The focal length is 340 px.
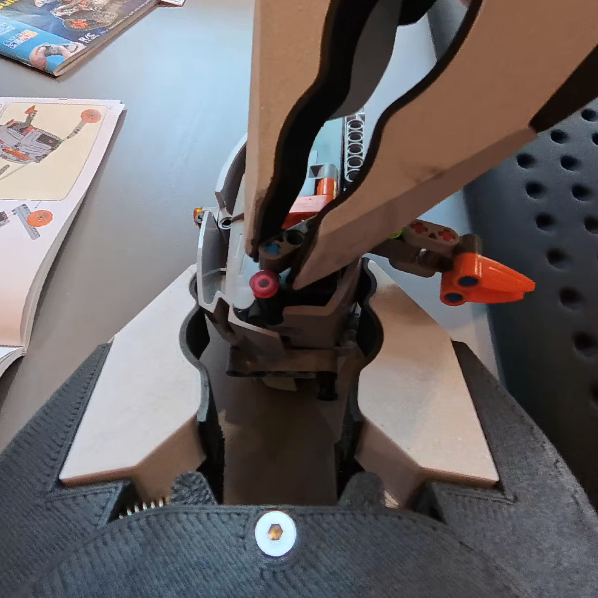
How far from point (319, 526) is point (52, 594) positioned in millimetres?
36

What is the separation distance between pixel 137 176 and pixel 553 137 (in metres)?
0.256

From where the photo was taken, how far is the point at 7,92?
241 mm

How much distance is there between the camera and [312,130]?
88mm

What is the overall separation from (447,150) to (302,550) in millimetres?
73

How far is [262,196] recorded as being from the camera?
8.7cm

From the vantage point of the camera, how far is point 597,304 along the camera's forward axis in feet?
0.521

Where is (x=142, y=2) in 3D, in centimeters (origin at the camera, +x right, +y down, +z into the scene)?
(-13.9, -26.2, 29.5)

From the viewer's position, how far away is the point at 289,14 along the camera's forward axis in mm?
71

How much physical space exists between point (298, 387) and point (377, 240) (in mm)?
92

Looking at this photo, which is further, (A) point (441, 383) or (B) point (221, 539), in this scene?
(A) point (441, 383)

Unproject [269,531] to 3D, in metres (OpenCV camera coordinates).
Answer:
(-0.005, 0.035, 0.052)

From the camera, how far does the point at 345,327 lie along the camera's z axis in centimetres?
12.1

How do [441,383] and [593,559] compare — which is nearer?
[593,559]

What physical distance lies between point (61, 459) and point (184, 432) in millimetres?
22

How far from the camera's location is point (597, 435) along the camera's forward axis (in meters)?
0.135

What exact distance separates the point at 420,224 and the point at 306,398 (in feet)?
0.300

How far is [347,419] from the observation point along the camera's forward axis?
0.255ft

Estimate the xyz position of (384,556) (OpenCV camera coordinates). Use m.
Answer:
(0.012, 0.036, 0.049)

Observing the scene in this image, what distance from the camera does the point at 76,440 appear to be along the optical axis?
6.6cm
